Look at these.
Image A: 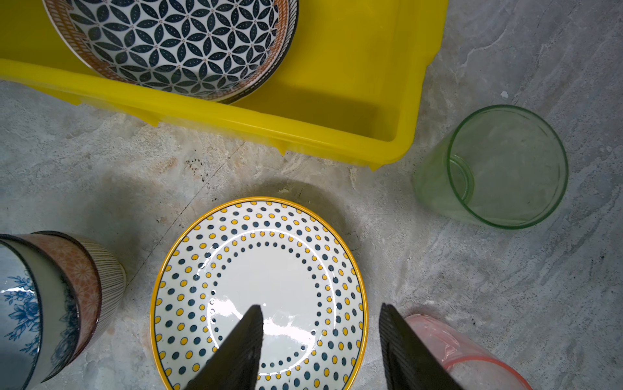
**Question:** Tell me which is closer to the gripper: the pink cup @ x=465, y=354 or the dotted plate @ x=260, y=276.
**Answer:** pink cup

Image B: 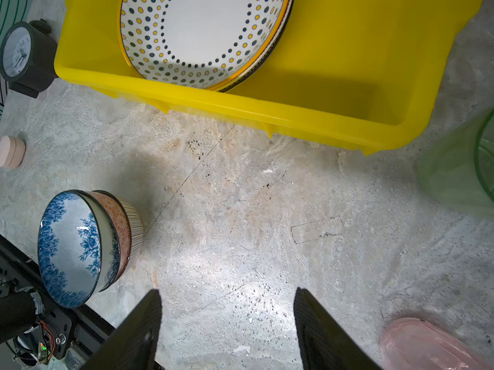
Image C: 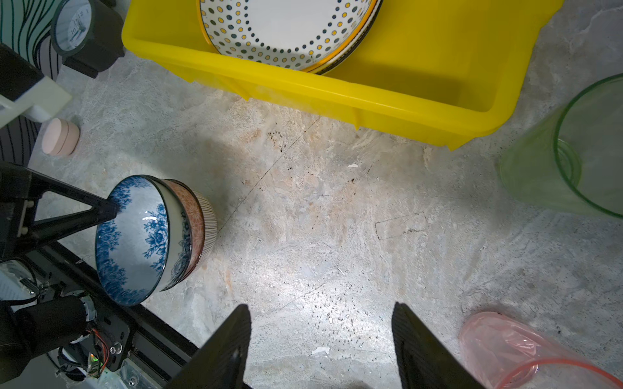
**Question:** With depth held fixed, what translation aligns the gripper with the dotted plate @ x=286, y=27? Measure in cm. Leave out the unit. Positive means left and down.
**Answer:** 3.5, -13.3

